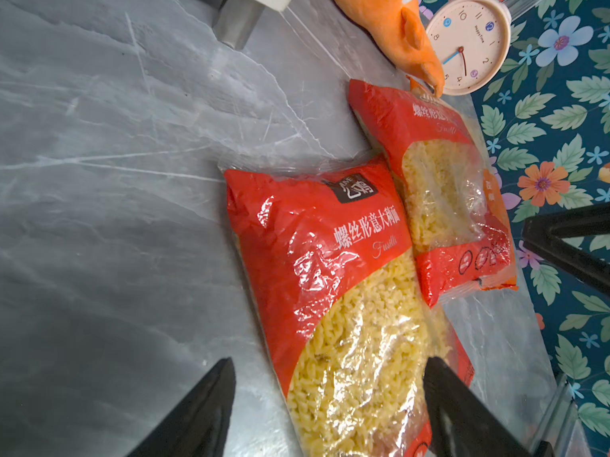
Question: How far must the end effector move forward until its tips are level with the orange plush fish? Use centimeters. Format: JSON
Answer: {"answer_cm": 30.4}

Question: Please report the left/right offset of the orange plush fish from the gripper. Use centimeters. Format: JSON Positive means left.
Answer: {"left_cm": -5.6}

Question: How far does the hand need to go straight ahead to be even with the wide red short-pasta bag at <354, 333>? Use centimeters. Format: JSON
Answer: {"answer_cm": 6.0}

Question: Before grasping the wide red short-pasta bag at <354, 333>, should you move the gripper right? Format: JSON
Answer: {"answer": true}

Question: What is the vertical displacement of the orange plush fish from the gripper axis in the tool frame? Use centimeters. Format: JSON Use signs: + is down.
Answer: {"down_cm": -15.8}

